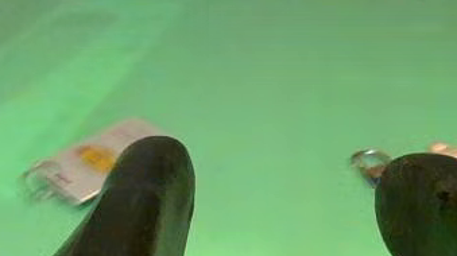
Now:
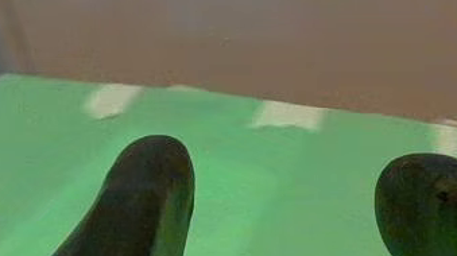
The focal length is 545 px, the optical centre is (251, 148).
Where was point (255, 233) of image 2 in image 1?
[194, 33]
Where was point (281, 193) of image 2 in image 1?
[208, 18]
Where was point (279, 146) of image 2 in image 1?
[206, 1]
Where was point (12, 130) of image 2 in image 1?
[34, 3]
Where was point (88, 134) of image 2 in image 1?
[85, 2]
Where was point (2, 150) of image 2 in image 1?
[30, 12]
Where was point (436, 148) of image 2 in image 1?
out of view
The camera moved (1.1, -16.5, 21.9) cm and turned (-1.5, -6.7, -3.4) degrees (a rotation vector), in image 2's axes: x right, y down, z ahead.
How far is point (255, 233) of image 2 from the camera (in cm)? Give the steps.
Same point in image 1: (194, 33)
Lens distortion: small
Corrected for the turn = (194, 33) rotated by (1.5, 6.7, 3.4) degrees = (265, 17)
Shift in y = 17 - 233 = -216 px
Pixels from centre = 17 - 148 = -131 px
Depth = (focal length * move down - pixels from centre * move ahead) / shift = (545 * (-16.5) - (-131) * 21.9) / (-216) = (-8992.5 - (-2868.9)) / (-216) = -6123.6 / (-216) = 28.4 cm
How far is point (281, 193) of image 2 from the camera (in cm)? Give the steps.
Same point in image 1: (208, 18)
Lens distortion: small
Corrected for the turn = (208, 18) rotated by (1.5, 6.7, 3.4) degrees = (280, 3)
Shift in y = 3 - 193 = -190 px
Pixels from centre = 3 - 148 = -145 px
Depth = (focal length * move down - pixels from centre * move ahead) / shift = (545 * (-16.5) - (-145) * 21.9) / (-190) = (-8992.5 - (-3175.5)) / (-190) = -5817 / (-190) = 30.6 cm
